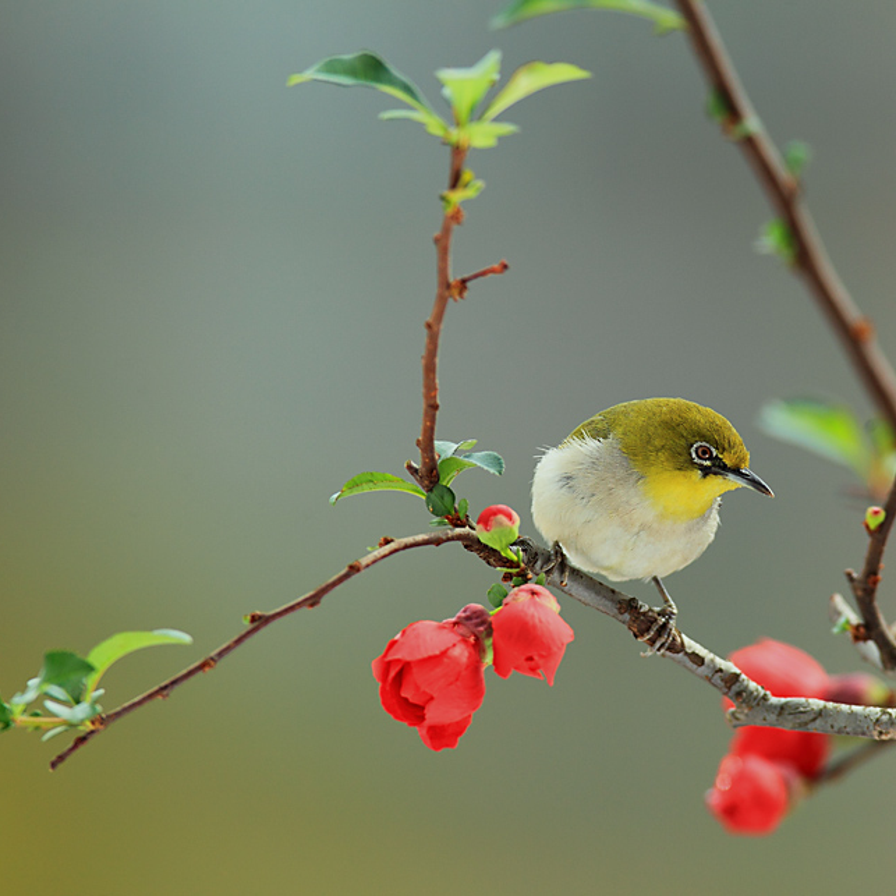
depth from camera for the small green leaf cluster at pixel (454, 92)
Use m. 0.315 m.
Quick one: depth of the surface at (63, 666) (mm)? 355 mm.
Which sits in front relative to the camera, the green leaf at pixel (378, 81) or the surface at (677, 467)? The green leaf at pixel (378, 81).
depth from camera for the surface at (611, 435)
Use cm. 44.2 cm.
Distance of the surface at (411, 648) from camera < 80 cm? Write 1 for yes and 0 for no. 1
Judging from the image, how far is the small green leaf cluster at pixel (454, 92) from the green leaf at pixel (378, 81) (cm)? 2.0 cm.
